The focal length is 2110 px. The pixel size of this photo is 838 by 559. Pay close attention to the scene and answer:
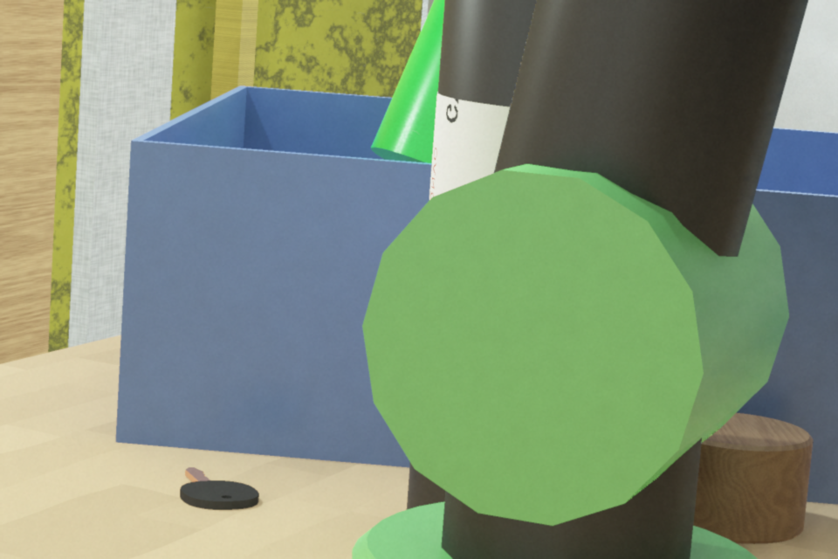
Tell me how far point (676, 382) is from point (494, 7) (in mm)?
181

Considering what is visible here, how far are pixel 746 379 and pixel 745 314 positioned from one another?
26 mm

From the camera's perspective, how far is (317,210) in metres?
0.814

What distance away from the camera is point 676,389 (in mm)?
536

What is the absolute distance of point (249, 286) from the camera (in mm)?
821

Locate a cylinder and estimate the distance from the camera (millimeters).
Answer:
(754, 480), 752 millimeters

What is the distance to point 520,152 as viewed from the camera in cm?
56.8

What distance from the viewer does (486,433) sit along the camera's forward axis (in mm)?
557

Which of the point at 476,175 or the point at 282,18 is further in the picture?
the point at 282,18

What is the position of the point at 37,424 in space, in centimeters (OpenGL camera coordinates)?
(-15.4, -5.9, -85.3)

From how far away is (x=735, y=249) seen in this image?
578 millimetres

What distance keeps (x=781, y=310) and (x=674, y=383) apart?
0.306 feet

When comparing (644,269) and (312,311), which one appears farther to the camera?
(312,311)

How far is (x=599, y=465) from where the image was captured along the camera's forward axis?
54.6 centimetres

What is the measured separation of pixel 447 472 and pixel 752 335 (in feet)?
0.308

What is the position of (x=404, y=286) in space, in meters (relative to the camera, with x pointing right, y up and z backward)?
(-0.004, -0.002, -0.561)

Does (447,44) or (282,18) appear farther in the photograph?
(282,18)

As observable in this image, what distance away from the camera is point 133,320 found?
82.6 centimetres
